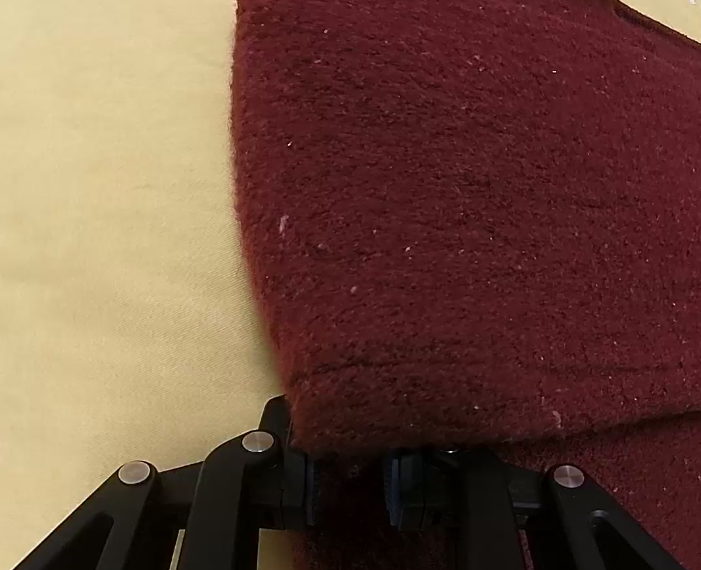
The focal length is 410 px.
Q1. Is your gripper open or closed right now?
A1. Partly open

Q2. From this vantage point, how far off is the surface at column 456, row 101?
A2. The depth is 11 centimeters.

Q3. How far is the surface at column 31, row 376 from me, looking through this camera?
A3. Around 11 centimeters.

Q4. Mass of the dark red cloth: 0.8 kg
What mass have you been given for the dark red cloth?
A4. The dark red cloth's mass is given as 0.8 kg.

Q5. How far into the scene is the spot at column 16, row 243, counting from the camera?
A5. That's 12 centimeters.

Q6. From the camera's point of view, is the surface at column 385, row 316 or the surface at column 226, row 336 farther away?
A6. The surface at column 226, row 336, by depth.

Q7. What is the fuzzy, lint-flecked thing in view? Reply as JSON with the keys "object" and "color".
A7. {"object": "folded cloth", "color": "dark red"}

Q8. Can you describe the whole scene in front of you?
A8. A thick, fuzzy dark red cloth, folded over and flecked with bits of lint, covers most of the right side of the view. It lies on a smooth, pale yellow surface that looks like fabric. My black gripper fingers reach in from the bottom, at the edge of the fold.

